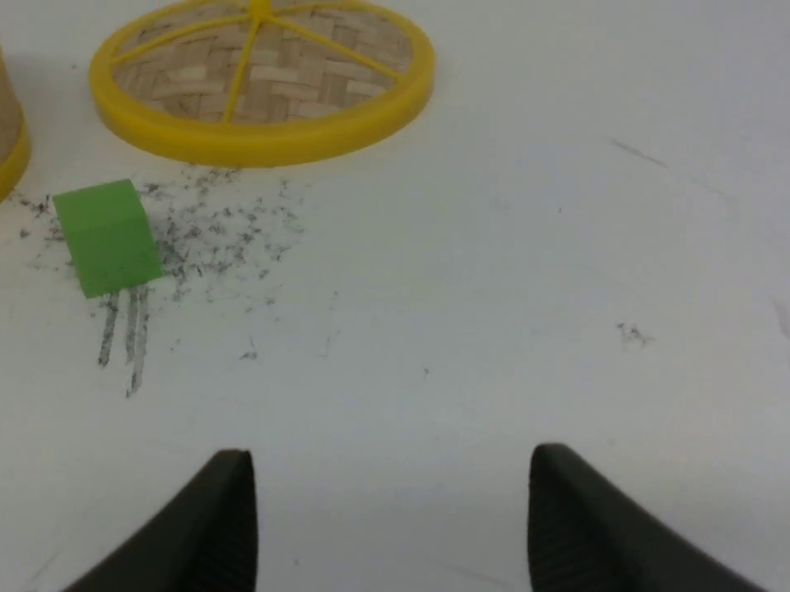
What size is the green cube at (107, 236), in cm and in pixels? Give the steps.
Real size ~ 4.8 cm
Edge pixels: (92, 186), (124, 287)
Apparent size = sqrt((124 - 92)**2 + (287 - 186)**2) = 106 px
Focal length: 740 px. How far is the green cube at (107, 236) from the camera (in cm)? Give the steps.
Depth = focal length * real size / apparent size = 740 * 4.8 / 106 = 33.5 cm
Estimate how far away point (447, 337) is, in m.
0.316
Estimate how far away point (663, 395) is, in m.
0.290
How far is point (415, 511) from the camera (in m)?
0.253
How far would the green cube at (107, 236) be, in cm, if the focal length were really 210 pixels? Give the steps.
Depth = focal length * real size / apparent size = 210 * 4.8 / 106 = 9.5 cm
